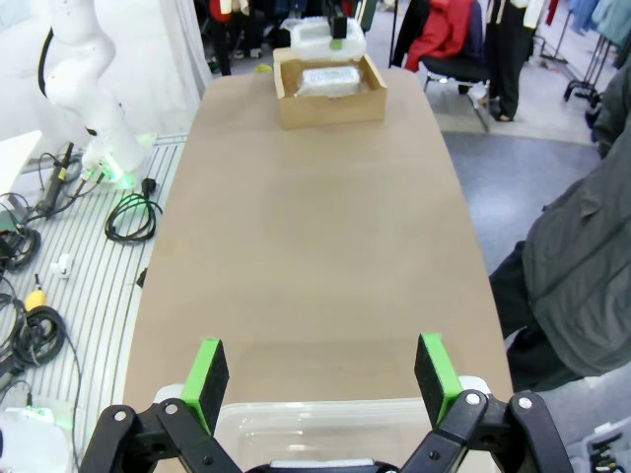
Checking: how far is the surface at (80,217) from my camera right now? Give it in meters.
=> 0.861
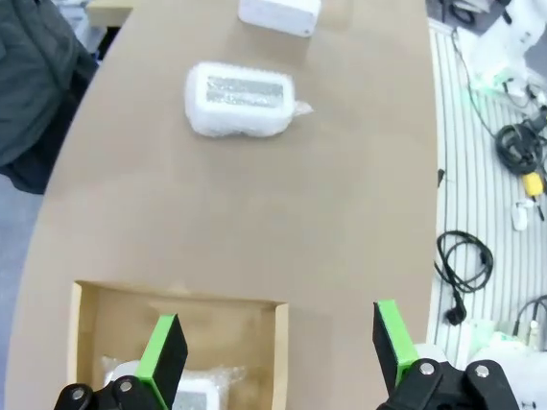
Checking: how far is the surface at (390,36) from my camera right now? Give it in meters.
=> 0.624
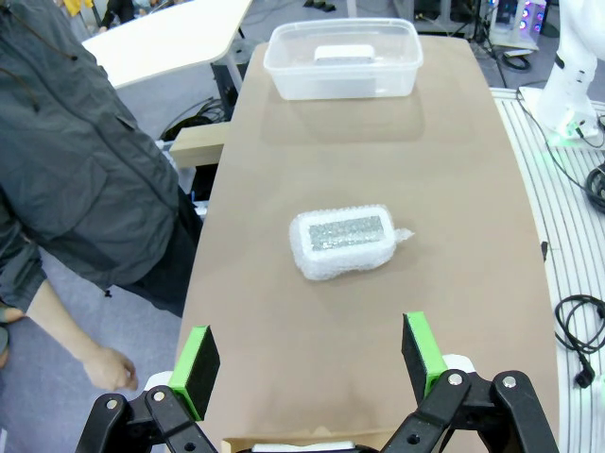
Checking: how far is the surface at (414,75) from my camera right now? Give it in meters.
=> 0.625
